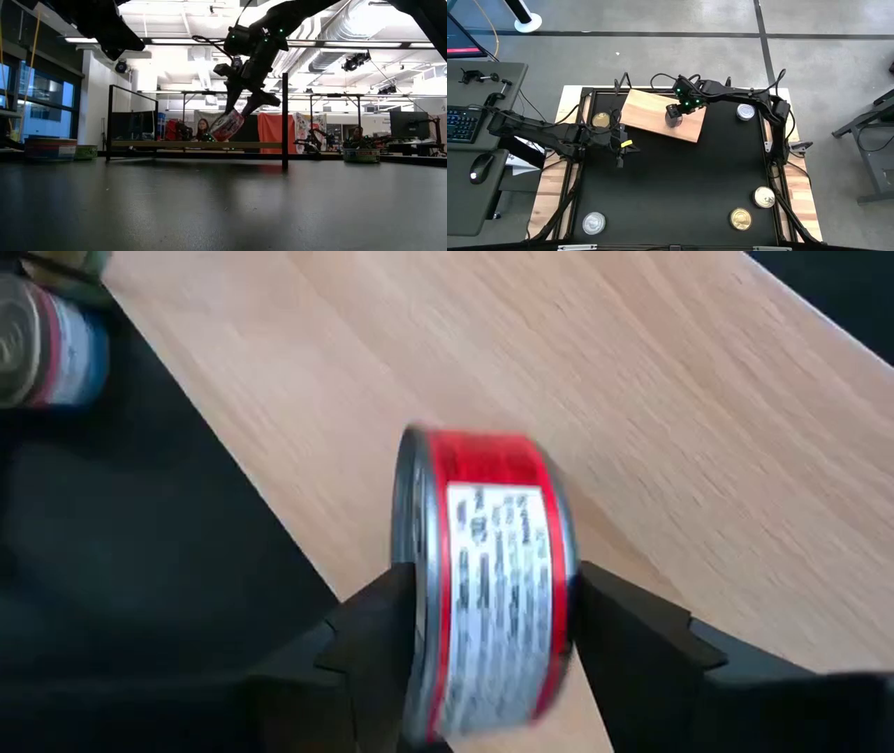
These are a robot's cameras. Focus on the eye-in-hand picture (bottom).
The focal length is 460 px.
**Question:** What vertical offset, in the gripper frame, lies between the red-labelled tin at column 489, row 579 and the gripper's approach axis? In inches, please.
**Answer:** up: 0.3 inches

